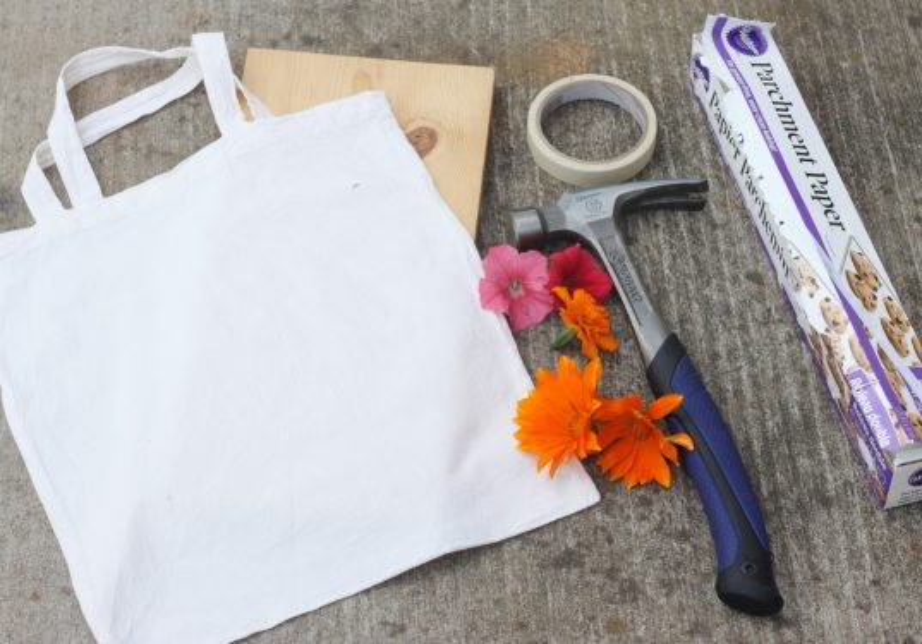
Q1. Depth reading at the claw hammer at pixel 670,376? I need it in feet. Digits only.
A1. 4.1

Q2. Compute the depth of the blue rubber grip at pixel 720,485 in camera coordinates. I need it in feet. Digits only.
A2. 4.0

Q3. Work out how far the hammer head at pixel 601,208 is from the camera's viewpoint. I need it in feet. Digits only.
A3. 4.3

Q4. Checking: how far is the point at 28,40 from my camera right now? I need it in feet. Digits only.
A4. 4.8

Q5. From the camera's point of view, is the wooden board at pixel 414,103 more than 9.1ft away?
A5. no

